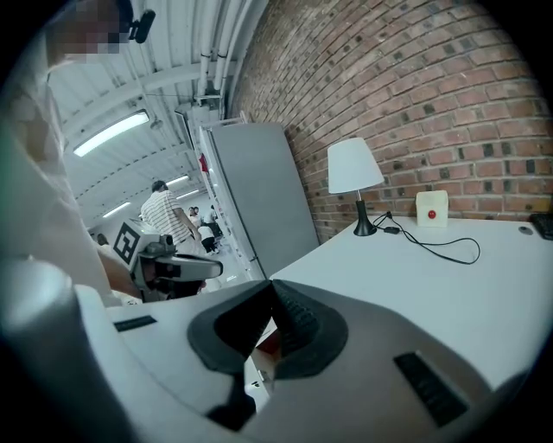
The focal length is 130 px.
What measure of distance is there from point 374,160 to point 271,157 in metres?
0.61

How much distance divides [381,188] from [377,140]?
0.22m

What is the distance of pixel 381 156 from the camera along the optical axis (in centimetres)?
45.4

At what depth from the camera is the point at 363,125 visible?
1.497 feet

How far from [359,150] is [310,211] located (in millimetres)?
712

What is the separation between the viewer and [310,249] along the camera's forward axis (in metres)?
0.97

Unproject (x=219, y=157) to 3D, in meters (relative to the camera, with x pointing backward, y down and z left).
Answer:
(-0.678, -0.344, 0.317)

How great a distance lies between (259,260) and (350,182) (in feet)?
2.15

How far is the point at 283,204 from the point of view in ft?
2.84

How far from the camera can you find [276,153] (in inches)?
32.82

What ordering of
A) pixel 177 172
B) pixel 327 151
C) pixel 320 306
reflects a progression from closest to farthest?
pixel 320 306
pixel 327 151
pixel 177 172

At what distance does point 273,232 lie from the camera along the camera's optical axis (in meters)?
0.83

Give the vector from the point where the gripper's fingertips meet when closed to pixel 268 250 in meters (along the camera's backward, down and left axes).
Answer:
(-0.714, 0.153, 0.033)

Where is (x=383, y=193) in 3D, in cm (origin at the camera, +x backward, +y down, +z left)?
(-51.2, -11.8, -51.5)

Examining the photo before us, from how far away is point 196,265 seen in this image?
0.17 meters

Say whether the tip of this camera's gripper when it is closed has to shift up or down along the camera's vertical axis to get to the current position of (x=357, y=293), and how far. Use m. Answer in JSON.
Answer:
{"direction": "down", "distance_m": 0.122}

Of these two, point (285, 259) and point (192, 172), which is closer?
point (285, 259)

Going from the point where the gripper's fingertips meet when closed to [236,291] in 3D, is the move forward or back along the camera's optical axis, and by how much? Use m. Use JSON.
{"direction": "back", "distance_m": 0.025}

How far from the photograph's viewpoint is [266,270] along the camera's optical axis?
816mm

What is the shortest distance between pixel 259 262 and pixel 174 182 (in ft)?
15.29

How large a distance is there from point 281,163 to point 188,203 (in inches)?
165.84

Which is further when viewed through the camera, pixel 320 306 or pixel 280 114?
pixel 280 114

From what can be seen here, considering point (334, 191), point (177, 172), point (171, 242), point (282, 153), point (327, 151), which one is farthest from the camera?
point (177, 172)

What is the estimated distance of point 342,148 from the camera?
38.5 cm

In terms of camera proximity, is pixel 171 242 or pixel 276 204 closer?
pixel 171 242

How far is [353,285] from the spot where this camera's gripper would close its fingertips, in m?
0.29

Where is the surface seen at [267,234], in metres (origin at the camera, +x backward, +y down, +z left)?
(-0.818, 0.105, 0.045)
